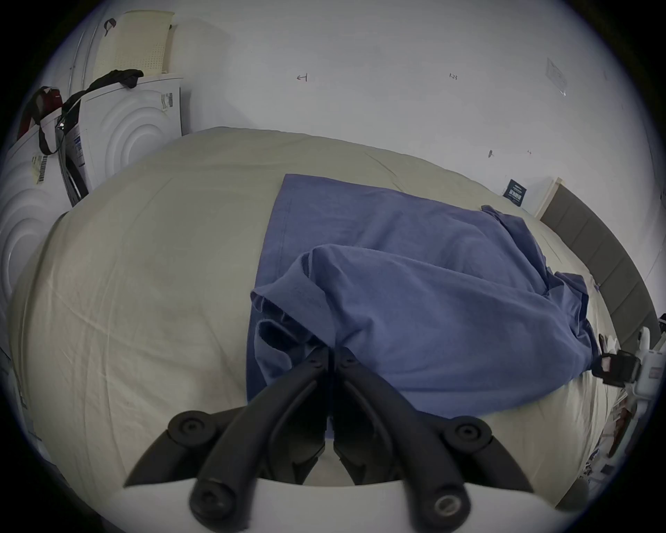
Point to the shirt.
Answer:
[432, 287]

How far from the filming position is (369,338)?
0.128 m

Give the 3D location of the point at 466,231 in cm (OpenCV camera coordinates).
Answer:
(21.0, -5.7, 26.4)

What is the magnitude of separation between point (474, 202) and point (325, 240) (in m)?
0.500

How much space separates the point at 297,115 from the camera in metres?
0.709

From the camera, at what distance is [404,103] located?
2.055 feet

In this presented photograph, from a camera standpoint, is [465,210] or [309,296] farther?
[465,210]

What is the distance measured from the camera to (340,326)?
129 mm

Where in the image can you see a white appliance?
(126, 123)

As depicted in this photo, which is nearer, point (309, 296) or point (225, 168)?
point (309, 296)

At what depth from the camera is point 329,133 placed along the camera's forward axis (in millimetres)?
762

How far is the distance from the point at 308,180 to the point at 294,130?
0.700 meters

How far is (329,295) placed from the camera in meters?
0.139

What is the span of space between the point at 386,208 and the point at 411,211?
0.043m

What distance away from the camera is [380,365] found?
4.81 inches

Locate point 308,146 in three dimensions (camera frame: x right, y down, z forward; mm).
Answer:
(-71, -344, 491)

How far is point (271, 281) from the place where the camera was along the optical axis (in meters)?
0.156

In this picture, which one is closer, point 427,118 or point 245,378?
point 245,378

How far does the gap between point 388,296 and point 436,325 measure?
0.169 feet
